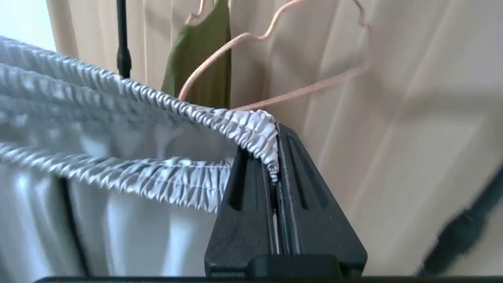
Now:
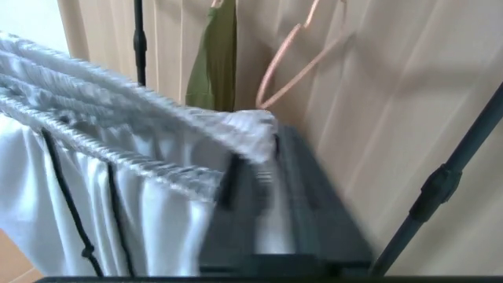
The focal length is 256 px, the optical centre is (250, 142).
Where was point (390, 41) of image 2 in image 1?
[391, 62]
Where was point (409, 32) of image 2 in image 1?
[413, 53]
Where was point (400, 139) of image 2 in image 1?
[404, 166]
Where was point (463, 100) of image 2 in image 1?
[473, 126]
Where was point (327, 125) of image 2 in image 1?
[324, 149]
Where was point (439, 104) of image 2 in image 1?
[446, 130]
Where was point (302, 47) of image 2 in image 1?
[298, 67]
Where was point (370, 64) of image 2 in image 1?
[370, 86]
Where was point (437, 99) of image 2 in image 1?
[444, 124]
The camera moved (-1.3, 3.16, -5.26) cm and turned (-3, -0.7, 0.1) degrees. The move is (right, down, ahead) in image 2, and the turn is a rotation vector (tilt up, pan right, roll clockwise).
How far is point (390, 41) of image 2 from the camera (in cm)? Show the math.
Same point in image 1: (391, 62)
Lens distortion: small
Corrected for the turn = (391, 62) rotated by (3, 0.7, -0.1) degrees = (398, 46)
Parallax in x = 398 - 390 = 8 px, too small to triangulate
Estimated depth ≈ 54.8 cm
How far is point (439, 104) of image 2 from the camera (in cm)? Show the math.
Same point in image 1: (446, 130)
Lens distortion: small
Corrected for the turn = (446, 130) rotated by (3, 0.7, -0.1) degrees = (452, 116)
Parallax in x = 452 - 439 = 13 px
Pixels from centre = 452 - 250 = 202 px
Depth = (focal length · move right - pixels from centre · move ahead) / parallax = (256 · (-1.3) - 202 · (-5.26)) / 13 = (-332.8 - (-1062.52)) / 13 = 729.72 / 13 = 56.1 cm
